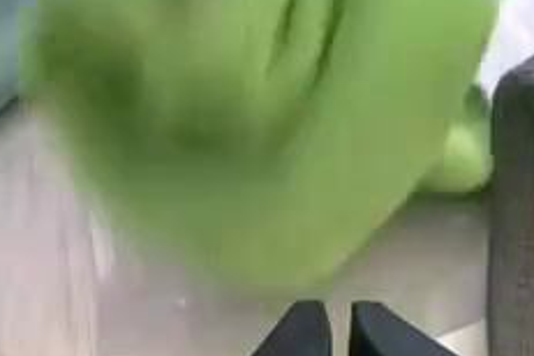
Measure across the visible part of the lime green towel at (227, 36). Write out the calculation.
Actual size: about 10.3 cm
Edges: (28, 36), (486, 36)
Size in the image = 486 - 28 = 458 px
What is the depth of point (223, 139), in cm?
15.9
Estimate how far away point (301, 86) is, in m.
0.154
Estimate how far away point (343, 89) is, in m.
0.155
